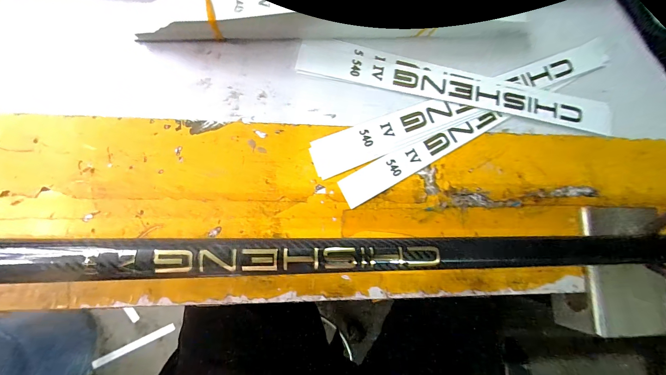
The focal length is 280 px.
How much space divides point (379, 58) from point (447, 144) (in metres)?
0.077

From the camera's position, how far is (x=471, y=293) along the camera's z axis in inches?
7.27

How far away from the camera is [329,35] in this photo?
0.649ft

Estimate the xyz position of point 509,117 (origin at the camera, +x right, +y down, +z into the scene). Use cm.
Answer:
(12.7, -5.0, 20.4)

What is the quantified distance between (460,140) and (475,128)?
0.59 inches

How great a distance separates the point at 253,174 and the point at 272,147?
21mm

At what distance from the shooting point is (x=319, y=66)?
0.194 metres

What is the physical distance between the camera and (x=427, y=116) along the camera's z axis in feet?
0.650

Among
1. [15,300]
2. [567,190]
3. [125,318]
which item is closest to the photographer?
[15,300]

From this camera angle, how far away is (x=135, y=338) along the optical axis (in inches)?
31.59

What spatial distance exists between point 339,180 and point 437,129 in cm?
7.8

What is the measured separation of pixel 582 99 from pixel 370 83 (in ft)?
0.526

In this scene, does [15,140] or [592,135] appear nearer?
[15,140]

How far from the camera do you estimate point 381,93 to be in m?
0.196

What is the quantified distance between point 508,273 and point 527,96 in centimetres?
12.7

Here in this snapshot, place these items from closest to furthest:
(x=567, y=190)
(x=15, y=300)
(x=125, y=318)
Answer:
(x=15, y=300)
(x=567, y=190)
(x=125, y=318)

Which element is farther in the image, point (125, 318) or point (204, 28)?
point (125, 318)

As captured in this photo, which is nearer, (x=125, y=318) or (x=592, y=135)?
(x=592, y=135)

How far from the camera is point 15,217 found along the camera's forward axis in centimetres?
16.3

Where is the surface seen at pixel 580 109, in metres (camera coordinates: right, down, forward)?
(0.180, -0.057, 0.207)

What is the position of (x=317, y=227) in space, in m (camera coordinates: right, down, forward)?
(-0.010, 0.025, 0.181)

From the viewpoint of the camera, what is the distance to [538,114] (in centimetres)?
20.5

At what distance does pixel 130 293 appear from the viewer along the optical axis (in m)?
0.164
